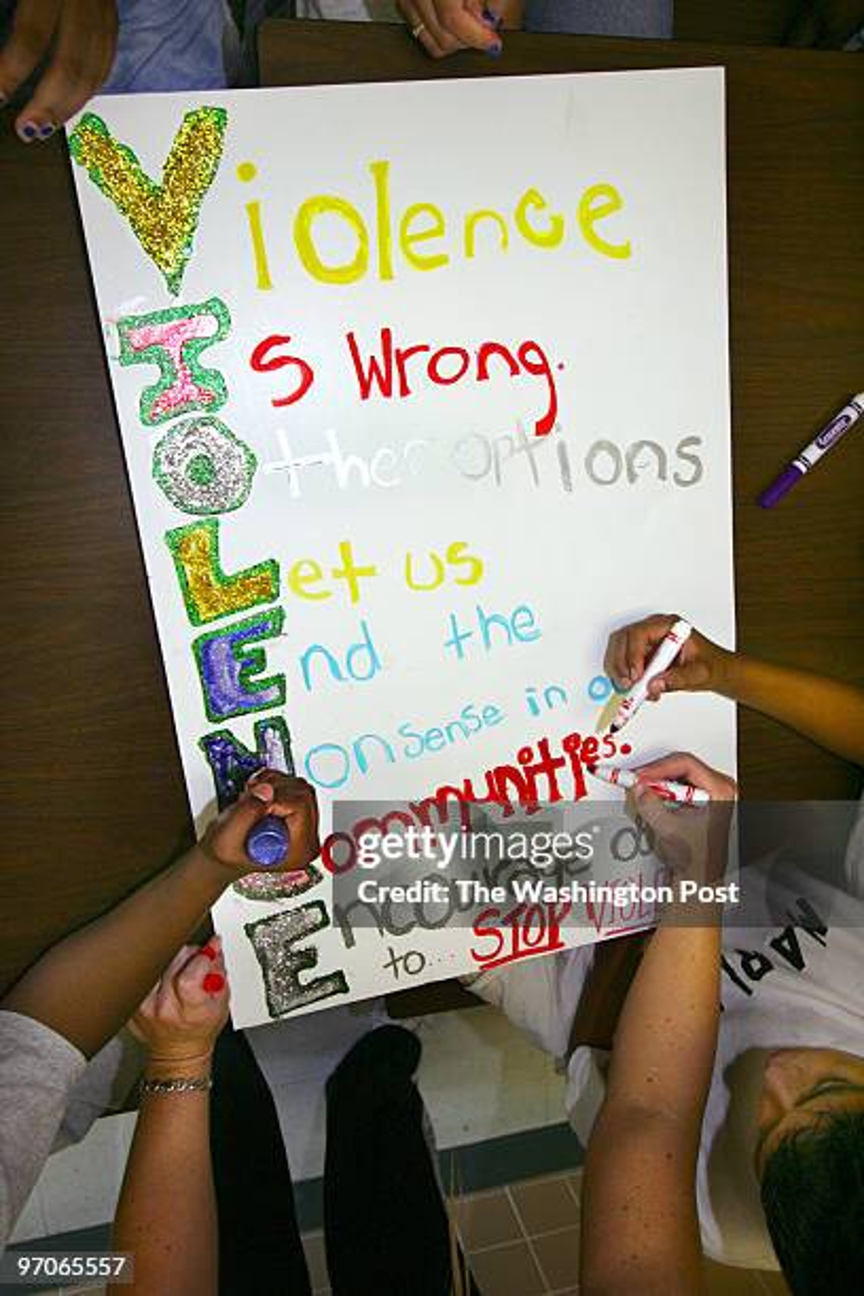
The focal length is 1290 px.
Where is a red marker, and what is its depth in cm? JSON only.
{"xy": [653, 784], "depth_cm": 121.4}
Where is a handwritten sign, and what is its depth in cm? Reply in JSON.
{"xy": [418, 458], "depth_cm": 110.9}
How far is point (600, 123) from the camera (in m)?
1.094
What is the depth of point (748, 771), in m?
1.305
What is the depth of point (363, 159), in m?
1.042
